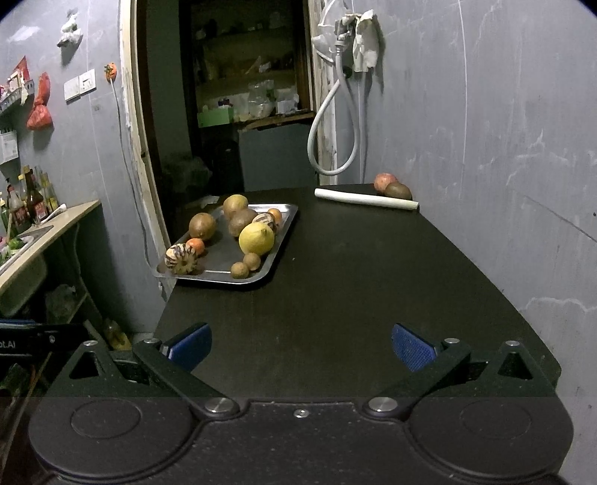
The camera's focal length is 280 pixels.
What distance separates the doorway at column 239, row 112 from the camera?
Approximately 77.7 in

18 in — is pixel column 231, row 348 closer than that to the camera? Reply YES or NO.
YES

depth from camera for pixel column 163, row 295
Approximately 47.4 in

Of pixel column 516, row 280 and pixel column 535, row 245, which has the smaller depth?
Pixel column 535, row 245

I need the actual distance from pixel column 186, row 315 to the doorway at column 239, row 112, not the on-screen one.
Approximately 81.7 in

